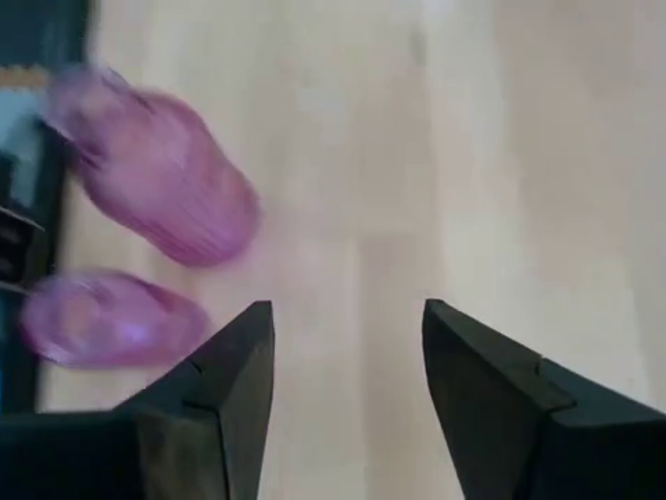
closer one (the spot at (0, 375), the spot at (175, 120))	the spot at (175, 120)
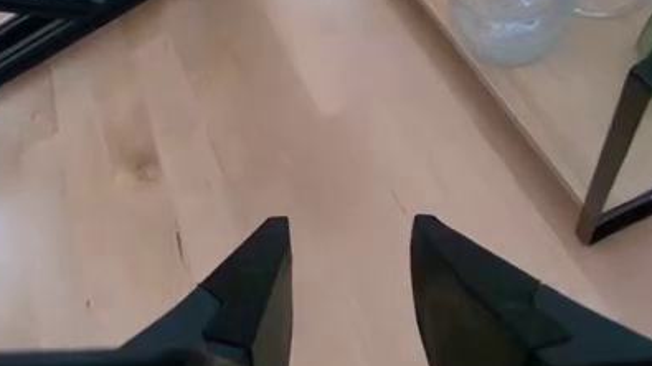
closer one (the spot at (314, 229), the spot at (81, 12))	the spot at (314, 229)
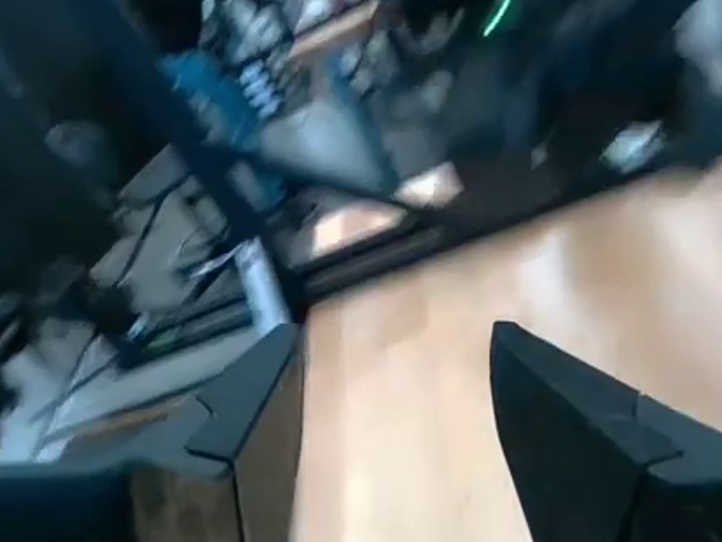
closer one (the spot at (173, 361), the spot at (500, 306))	the spot at (500, 306)
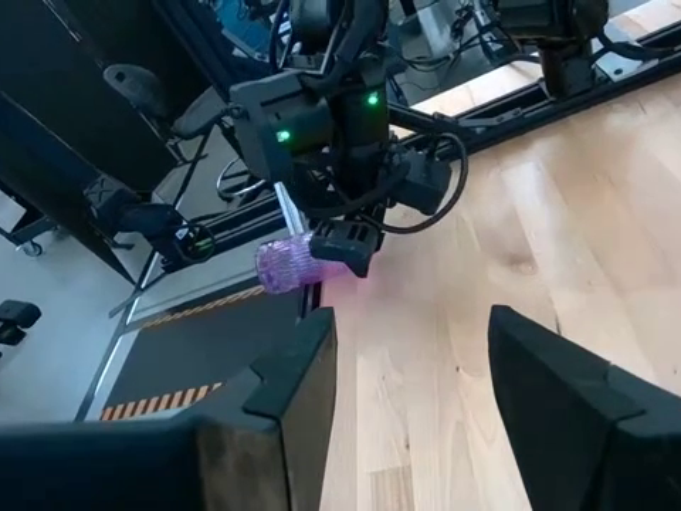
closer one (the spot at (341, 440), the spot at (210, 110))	the spot at (341, 440)
